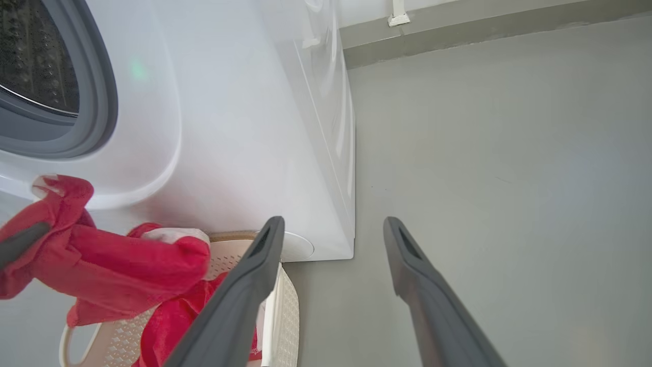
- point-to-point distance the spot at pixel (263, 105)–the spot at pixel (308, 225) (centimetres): 18.5
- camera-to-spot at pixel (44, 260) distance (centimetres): 18.8
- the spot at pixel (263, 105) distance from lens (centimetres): 21.5
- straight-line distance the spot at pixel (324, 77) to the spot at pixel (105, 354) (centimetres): 49.6
